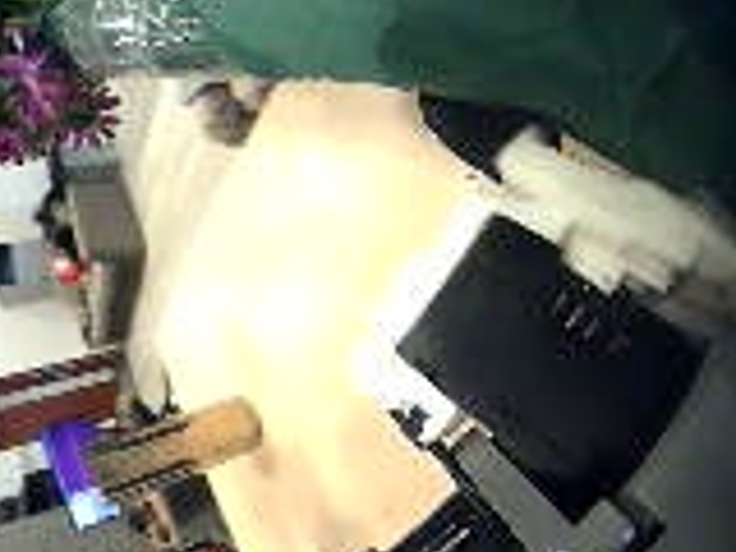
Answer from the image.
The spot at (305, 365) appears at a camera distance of 44.1 cm.
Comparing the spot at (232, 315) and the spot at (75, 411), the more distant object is the spot at (75, 411).
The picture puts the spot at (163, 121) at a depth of 213.6 cm.
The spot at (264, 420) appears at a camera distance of 51.5 cm.
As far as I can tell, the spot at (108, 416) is 285.0 cm from the camera.
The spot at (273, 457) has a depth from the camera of 50.6 cm.
